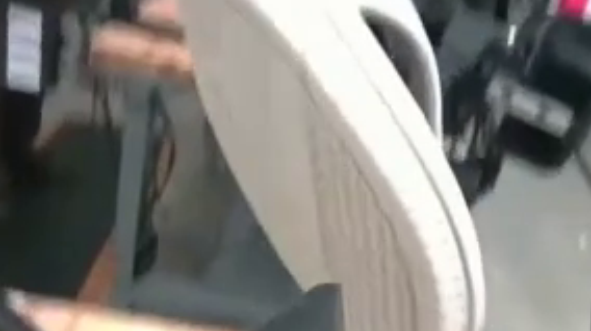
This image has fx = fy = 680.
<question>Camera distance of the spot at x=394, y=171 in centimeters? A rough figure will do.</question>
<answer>roughly 15 cm</answer>
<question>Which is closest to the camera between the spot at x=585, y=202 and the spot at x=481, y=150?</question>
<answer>the spot at x=481, y=150</answer>
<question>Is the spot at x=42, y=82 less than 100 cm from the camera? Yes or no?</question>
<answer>no</answer>
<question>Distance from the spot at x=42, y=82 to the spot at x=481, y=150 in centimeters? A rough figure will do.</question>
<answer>roughly 151 cm</answer>
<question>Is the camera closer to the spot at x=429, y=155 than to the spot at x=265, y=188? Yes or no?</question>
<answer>yes</answer>
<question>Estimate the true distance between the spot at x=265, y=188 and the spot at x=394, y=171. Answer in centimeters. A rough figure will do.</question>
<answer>roughly 6 cm</answer>
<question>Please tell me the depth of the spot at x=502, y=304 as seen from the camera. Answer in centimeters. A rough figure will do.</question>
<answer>roughly 242 cm</answer>
